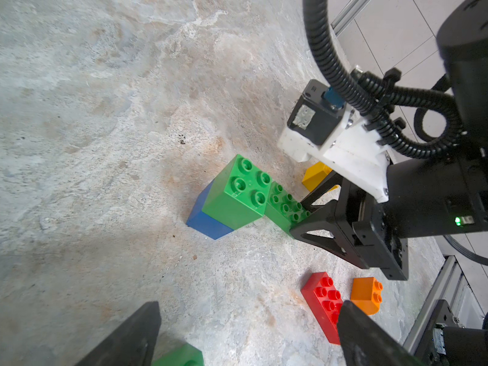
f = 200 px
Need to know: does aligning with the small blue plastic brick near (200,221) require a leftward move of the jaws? Yes
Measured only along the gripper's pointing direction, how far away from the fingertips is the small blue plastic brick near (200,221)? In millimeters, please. Roughly 74 mm
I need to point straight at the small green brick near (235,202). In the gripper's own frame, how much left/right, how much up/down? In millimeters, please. 8 mm to the left; 25 mm up
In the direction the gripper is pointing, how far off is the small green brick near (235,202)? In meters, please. Roughly 0.048 m
